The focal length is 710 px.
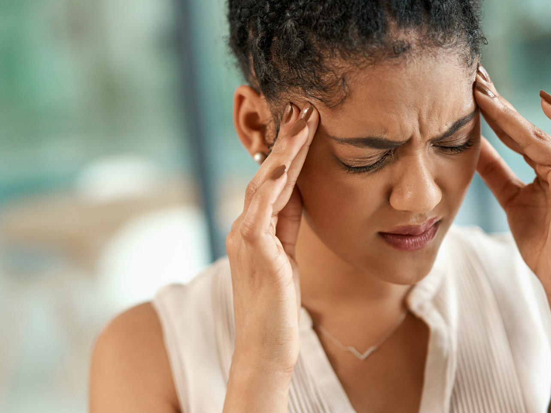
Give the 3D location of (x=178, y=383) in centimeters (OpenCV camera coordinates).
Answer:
(-15, 27, 107)

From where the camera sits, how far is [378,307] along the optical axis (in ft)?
3.81

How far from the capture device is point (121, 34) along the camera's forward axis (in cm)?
364

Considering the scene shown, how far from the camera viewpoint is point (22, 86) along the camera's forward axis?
3.87 m

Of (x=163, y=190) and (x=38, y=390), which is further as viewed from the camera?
(x=163, y=190)

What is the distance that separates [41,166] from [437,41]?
3.31 m

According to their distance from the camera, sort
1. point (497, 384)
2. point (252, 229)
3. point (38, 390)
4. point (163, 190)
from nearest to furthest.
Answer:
point (252, 229) < point (497, 384) < point (38, 390) < point (163, 190)

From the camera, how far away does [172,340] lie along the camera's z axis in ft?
3.59

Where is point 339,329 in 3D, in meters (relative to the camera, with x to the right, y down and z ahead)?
(0.10, 0.20, 1.15)

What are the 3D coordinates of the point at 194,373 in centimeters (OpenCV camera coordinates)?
(-12, 25, 106)

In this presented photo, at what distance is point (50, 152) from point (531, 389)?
3.25m

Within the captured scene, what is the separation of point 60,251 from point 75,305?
10.9 inches

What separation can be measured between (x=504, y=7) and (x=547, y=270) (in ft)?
10.1

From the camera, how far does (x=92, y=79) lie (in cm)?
377

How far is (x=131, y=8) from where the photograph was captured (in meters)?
3.55

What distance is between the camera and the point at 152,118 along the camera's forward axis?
12.3ft

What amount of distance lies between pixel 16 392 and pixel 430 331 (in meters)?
2.44

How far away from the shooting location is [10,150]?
3.99 meters

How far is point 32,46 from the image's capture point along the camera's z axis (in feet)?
12.4

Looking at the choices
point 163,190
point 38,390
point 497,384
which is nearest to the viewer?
point 497,384

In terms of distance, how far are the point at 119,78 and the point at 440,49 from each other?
3.10 m

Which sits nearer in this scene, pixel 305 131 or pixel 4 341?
pixel 305 131

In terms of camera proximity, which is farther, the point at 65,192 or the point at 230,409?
the point at 65,192
